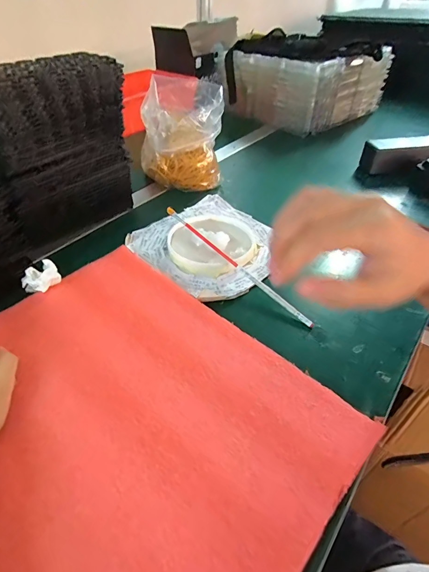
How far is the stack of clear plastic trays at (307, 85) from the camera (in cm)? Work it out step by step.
Edges: (223, 82), (387, 78)
Physical size ≈ 43.9 cm
Size in the image = √((387 - 223)² + (82 - 78)²) = 164 px
Focal length ≈ 330 px
Distance = focal length × physical size / size in the image = 330 × 43.9 / 164 = 88.3 cm
